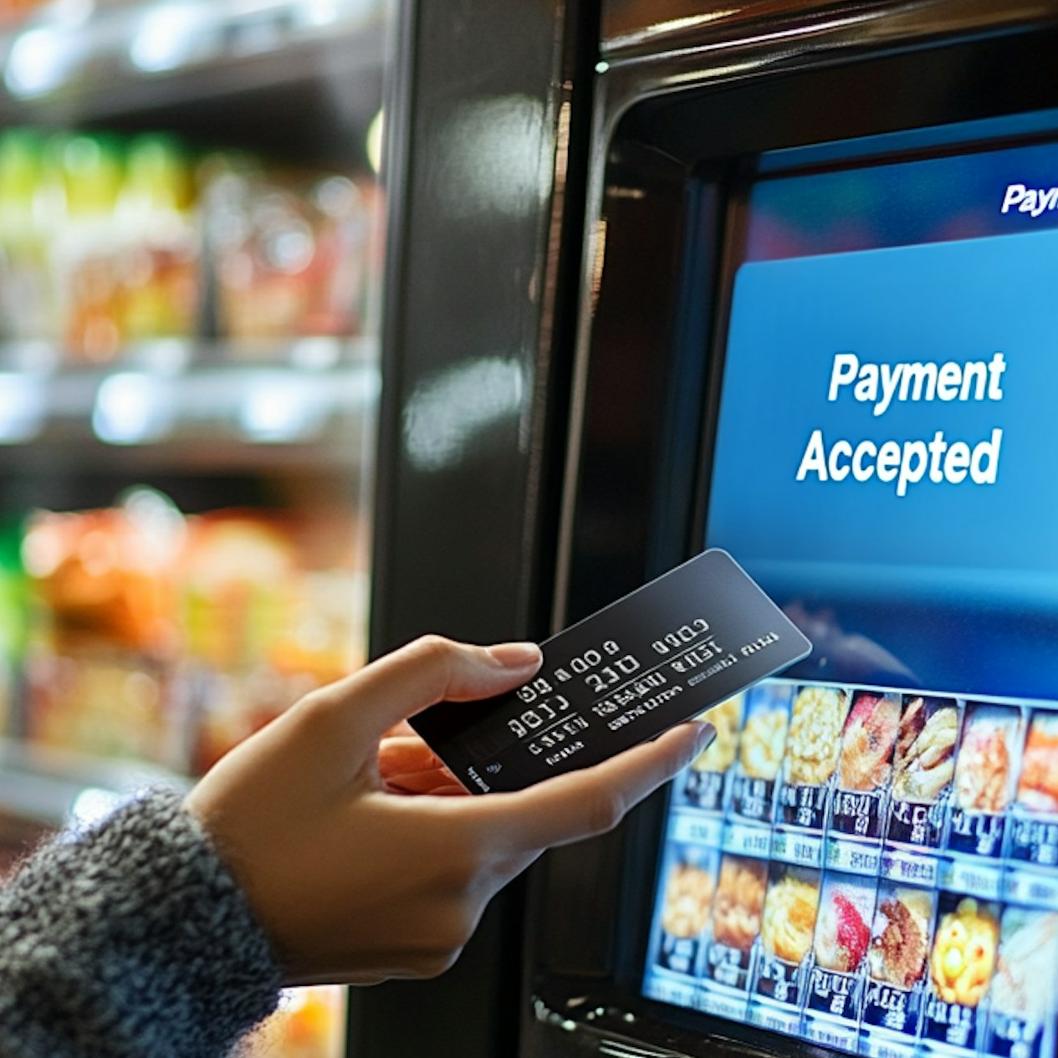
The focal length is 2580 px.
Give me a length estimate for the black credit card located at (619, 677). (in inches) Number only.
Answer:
3.5
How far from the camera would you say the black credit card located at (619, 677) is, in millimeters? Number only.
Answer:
628
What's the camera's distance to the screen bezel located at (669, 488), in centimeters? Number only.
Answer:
67.3
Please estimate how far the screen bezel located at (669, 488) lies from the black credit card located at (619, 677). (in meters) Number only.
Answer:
0.069
